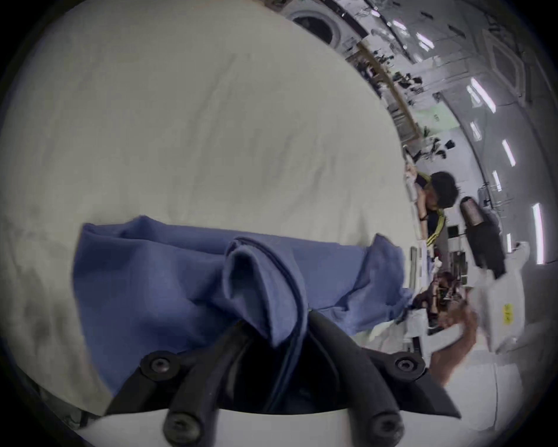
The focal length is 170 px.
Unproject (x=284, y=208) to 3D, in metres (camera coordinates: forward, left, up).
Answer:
(0.164, -0.006, 0.015)

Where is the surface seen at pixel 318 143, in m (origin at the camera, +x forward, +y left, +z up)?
(0.218, -0.056, 0.114)

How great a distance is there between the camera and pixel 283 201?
16.4 cm

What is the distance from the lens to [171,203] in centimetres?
10.4

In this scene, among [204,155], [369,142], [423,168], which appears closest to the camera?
[204,155]

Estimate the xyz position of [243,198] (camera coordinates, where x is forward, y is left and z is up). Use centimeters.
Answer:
(14.0, 3.0, 2.1)

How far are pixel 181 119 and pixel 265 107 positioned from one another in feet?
0.340

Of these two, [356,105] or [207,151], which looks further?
[356,105]

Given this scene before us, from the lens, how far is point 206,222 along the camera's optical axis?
119mm

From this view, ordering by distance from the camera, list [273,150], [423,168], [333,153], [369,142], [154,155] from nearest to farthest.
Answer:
[154,155] < [273,150] < [333,153] < [369,142] < [423,168]

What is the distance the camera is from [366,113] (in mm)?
434

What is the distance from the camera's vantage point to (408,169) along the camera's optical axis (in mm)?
668

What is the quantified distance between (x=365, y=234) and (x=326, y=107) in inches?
9.59

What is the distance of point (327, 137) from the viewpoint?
237mm

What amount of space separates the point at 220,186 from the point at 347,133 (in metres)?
0.284

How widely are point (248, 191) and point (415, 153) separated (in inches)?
179.85

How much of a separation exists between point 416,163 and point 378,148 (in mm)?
4117

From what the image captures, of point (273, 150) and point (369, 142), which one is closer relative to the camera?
point (273, 150)

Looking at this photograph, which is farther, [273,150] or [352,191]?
[352,191]

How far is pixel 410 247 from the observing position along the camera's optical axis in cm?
45.4

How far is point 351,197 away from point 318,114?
0.148 metres

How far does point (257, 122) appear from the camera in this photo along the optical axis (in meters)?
0.161

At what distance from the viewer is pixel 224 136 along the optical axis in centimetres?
13.6
